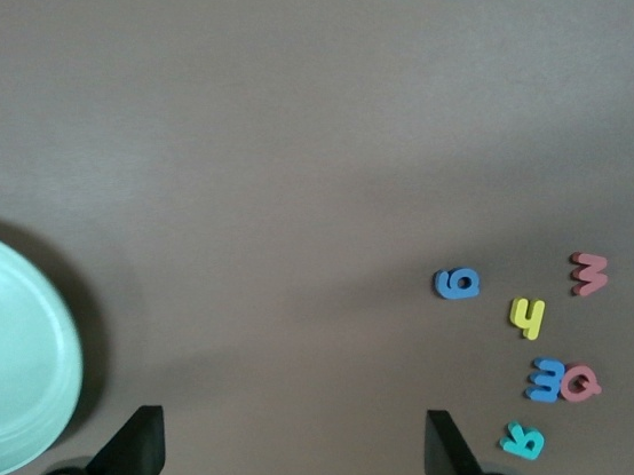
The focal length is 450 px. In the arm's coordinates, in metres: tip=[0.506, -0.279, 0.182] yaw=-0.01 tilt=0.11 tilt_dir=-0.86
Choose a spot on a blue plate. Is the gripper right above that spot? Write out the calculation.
Blue plate: at (16, 339)
Where the gripper would land: (293, 303)
Error right in the picture ~ -0.211 m
Error up in the picture ~ -0.020 m
Picture right, in the arm's axes = (cos(yaw), sin(yaw)) = (cos(-0.01), sin(-0.01)) = (1.000, -0.010)
Picture up, in the arm's axes = (-sin(yaw), cos(yaw)) = (0.010, 1.000)
Move = error right * picture right + error up * picture up = -0.211 * (1.000, -0.010) + (-0.020) * (0.010, 1.000) = (-0.211, -0.018) m
Target = tip + move = (0.506, -0.279) + (-0.211, -0.018) = (0.295, -0.297) m
Distance to move = sqrt((-0.211)**2 + (-0.018)**2) = 0.212 m
Lined up (within 0.02 m)? 0.212 >= 0.02, so no
